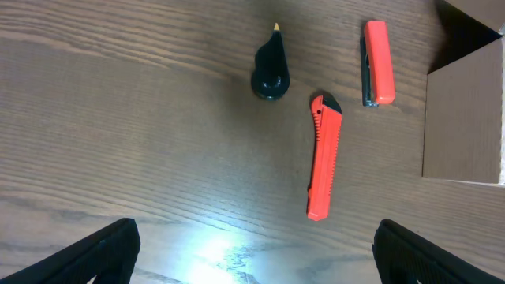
Should you shift left or right to be lined up with the red cutter at (325,107)?
(A) right
(B) left
Answer: (A)
In gripper-forward terms, how far away is the red cutter at (325,107) from the tips?
(A) 35.3cm
(B) 22.3cm
(C) 14.1cm
Answer: (B)
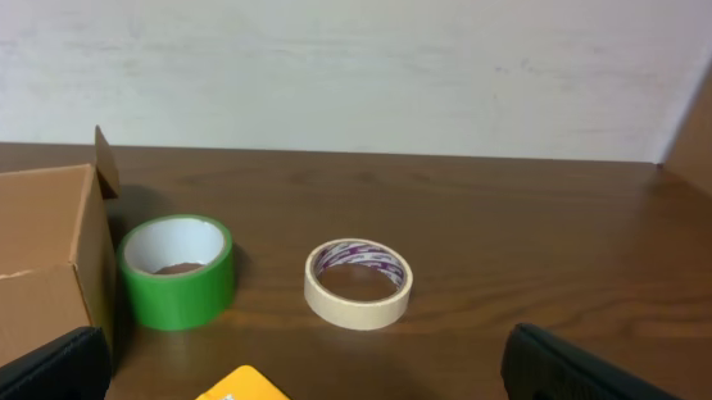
Should you shift left or right to be lined up with the box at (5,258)?
(A) left
(B) right
Answer: (A)
In gripper-forward terms, how far away is the box from the tips?
(A) 7.7cm
(B) 13.1cm
(C) 37.9cm
(D) 22.3cm
Answer: (D)
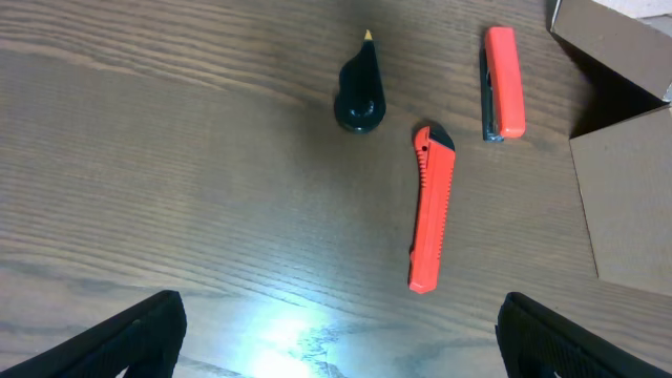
Should you shift left or right to be lined up with the box at (620,29)?
(A) right
(B) left
Answer: (A)
In gripper-forward terms, how far away is the box at (620,29) from the tips?
(A) 21.4cm
(B) 10.9cm
Answer: (A)
